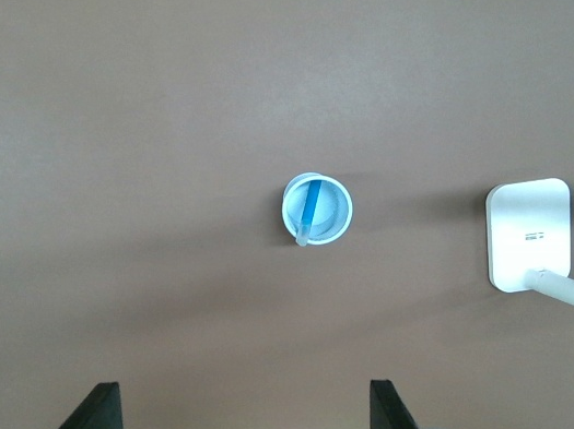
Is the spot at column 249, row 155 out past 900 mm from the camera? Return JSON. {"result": false}
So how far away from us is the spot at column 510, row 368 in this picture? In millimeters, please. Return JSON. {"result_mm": 691}
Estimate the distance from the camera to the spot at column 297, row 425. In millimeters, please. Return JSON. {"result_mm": 694}
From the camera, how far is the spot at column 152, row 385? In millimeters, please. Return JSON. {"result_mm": 674}
